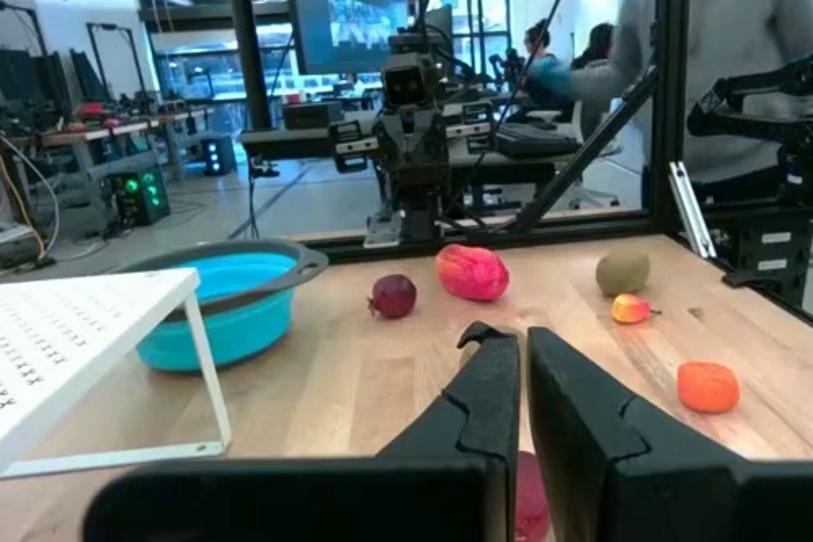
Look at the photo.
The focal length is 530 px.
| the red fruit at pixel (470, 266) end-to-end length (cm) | 9 |
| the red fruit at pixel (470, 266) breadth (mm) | 55 |
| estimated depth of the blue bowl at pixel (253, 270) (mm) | 586 |
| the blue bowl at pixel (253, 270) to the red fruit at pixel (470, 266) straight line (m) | 0.24 |
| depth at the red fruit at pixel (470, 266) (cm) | 59 |
